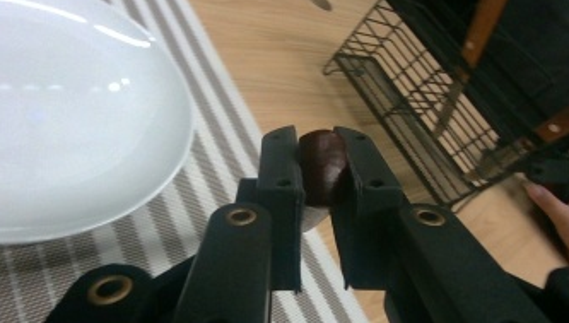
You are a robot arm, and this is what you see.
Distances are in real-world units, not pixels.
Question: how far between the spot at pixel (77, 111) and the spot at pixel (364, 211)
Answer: approx. 21.8 centimeters

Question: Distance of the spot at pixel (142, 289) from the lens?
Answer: approx. 5.5 centimeters

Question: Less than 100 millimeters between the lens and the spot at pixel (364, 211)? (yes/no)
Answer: yes

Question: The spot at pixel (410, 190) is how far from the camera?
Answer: approx. 38.6 centimeters

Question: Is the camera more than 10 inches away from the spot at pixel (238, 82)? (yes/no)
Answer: yes

